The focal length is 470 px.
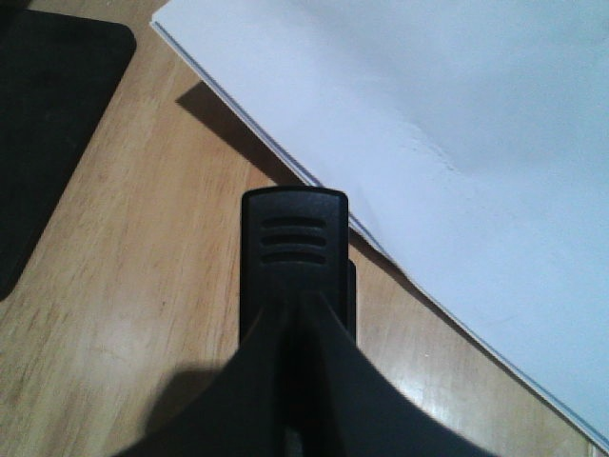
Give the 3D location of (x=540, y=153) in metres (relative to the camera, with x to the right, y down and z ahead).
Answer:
(0.123, -0.029, 0.230)

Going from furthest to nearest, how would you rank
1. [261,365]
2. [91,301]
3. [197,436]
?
1. [91,301]
2. [261,365]
3. [197,436]

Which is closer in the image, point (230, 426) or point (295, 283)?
point (230, 426)

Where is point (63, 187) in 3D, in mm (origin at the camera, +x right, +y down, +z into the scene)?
(-119, -14, 250)

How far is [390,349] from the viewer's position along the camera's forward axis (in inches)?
7.87

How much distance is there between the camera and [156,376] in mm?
208

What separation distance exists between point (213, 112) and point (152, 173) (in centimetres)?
4.8

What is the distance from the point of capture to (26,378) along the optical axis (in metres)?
0.214

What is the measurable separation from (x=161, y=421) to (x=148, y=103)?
0.557 feet

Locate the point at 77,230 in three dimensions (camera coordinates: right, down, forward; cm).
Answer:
(-10.7, 0.9, 24.0)

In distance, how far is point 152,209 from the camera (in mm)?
241

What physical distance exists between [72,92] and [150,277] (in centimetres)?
12.7

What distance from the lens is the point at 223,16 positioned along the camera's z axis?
25.5 centimetres

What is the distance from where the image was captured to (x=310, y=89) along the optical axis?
0.820ft

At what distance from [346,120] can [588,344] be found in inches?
5.89

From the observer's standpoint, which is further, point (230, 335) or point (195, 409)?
point (230, 335)

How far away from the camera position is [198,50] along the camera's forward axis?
241 mm

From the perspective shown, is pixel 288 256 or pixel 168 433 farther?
pixel 288 256

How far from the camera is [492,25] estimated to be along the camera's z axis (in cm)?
27.3

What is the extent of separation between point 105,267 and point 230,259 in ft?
0.203

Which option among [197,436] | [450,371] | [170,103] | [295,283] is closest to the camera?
[197,436]

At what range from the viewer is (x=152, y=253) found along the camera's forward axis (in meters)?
0.231

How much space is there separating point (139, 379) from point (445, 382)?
0.430 ft
